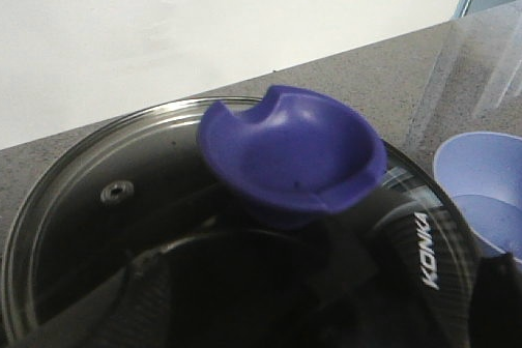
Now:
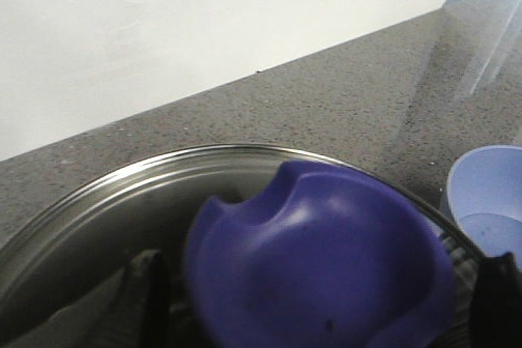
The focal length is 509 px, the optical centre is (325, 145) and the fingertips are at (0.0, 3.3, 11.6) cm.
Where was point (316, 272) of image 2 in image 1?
[289, 157]
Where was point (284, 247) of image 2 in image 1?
[268, 140]
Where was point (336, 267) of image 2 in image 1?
[304, 155]
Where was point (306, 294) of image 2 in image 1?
[280, 167]
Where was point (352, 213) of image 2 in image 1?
[320, 124]
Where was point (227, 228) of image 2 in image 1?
[228, 119]
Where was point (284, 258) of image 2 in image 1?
[267, 146]
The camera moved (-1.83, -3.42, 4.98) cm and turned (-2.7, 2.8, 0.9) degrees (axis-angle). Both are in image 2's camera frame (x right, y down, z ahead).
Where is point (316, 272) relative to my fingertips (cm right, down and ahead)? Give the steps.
Same point in image 1: (289, 157)
Lens distortion: small
Without the rotation = (289, 157) rotated by (2.7, -2.8, -0.9) degrees = (264, 134)
Disparity in y = 134 - 272 = -138 px
Pixels from centre = 134 - 145 = -11 px
Depth = (focal length · move down - pixels from centre · move ahead) / disparity = (509 · (-3.42) - (-11) · 4.98) / (-138) = (-1740.78 - (-54.78)) / (-138) = -1686 / (-138) = 12.2 cm
Right of the camera = (x - centre x) · depth / focal length = (316 - 325) · 12.2 / 509 = -0.2 cm
Down from the camera = (y - centre y) · depth / focal length = (272 - 145) · 12.2 / 509 = 3.0 cm
From the fingertips = (right, down, depth) - fingertips = (-0.2, 3.0, 12.2) - (0.0, 3.3, 11.6) = (-0.2, -0.3, 0.6) cm
Between the fingers? maybe
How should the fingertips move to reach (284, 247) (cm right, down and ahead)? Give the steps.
Same point in image 1: (268, 140)
Lens distortion: small
Without the rotation = (268, 140) rotated by (2.7, -2.8, -0.9) degrees = (242, 117)
Disparity in y = 117 - 247 = -130 px
Pixels from centre = 117 - 145 = -28 px
Depth = (focal length · move down - pixels from centre · move ahead) / disparity = (509 · (-3.42) - (-28) · 4.98) / (-130) = (-1740.78 - (-139.44)) / (-130) = -1601.34 / (-130) = 12.3 cm
Right of the camera = (x - centre x) · depth / focal length = (284 - 325) · 12.3 / 509 = -1.0 cm
Down from the camera = (y - centre y) · depth / focal length = (247 - 145) · 12.3 / 509 = 2.5 cm
From the fingertips = (right, down, depth) - fingertips = (-1.0, 2.5, 12.3) - (0.0, 3.3, 11.6) = (-1.0, -0.8, 0.7) cm
Between the fingers? maybe
